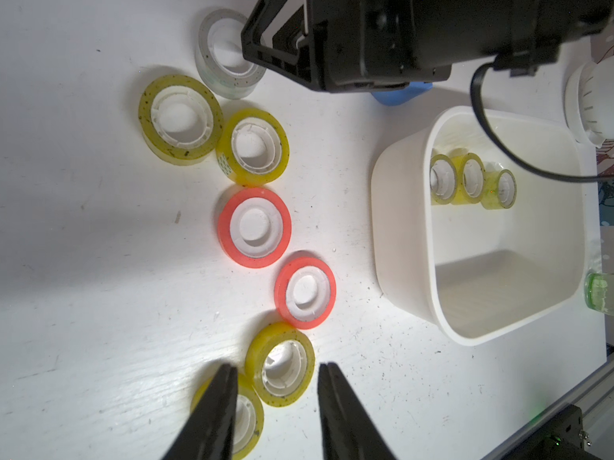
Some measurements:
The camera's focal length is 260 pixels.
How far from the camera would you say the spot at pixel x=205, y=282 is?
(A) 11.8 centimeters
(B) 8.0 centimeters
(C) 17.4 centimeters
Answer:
C
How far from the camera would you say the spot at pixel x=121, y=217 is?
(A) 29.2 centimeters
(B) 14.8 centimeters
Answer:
B
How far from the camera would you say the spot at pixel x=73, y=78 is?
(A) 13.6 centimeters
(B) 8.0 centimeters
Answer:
A
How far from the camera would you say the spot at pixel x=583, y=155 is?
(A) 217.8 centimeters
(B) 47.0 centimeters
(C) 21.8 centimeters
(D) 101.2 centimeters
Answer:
B
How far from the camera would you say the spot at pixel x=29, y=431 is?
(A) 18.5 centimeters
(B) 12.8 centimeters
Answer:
B
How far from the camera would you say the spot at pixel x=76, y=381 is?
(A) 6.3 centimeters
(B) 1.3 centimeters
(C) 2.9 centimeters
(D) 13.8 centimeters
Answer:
D
